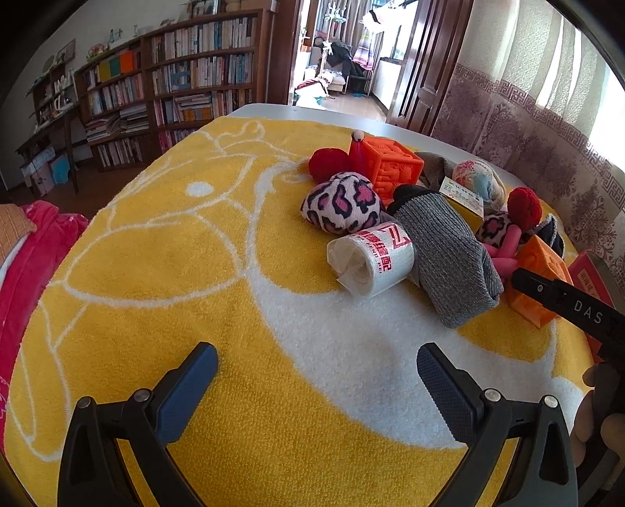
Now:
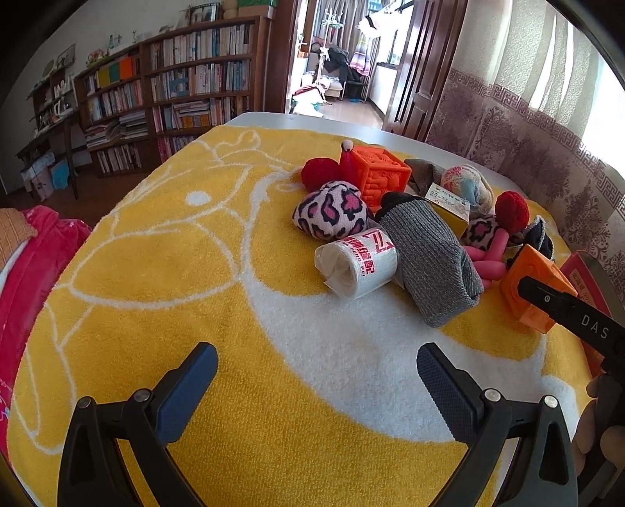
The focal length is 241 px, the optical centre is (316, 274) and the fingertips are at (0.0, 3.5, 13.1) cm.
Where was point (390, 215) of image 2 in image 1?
[405, 208]
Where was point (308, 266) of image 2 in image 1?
[318, 261]
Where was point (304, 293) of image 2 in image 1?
[314, 291]
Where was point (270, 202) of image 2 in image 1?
[275, 193]
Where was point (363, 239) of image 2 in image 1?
[379, 233]
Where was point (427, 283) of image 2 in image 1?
[445, 282]
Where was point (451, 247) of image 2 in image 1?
[471, 244]
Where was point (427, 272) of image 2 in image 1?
[446, 270]
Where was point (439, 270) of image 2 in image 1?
[459, 267]
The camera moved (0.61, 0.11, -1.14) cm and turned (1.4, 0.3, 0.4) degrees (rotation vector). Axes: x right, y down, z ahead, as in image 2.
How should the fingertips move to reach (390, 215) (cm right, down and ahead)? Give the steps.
Same point in image 1: (405, 208)
Lens distortion: too large to triangulate
Depth ~ 16.3 cm
Right of the camera ~ 5.3 cm
Down from the camera ~ -4.3 cm
Offset = (right, down, depth) - fingertips = (5.3, -4.3, 16.3) - (0.0, 3.5, 13.1) = (5.3, -7.8, 3.2) cm
If I closed now, would that point be between the fingertips? no
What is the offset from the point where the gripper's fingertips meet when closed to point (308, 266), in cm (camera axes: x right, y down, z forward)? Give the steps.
Same point in image 1: (318, 261)
Lens distortion: small
Without the rotation = (318, 261) rotated by (-1.4, -0.3, -0.4) degrees = (317, 267)
Shift in x = 317 - 308 = 9 px, too small to triangulate
Depth ~ 17.3 cm
Right of the camera = (x - centre x) * depth / focal length = (308 - 316) * 17.3 / 241 = -0.6 cm
Down from the camera = (y - centre y) * depth / focal length = (266 - 274) * 17.3 / 241 = -0.6 cm
Offset = (right, down, depth) - fingertips = (-0.6, -0.6, 17.3) - (0.0, 3.5, 13.1) = (-0.6, -4.1, 4.2) cm
If I closed now, would that point be between the fingertips? no
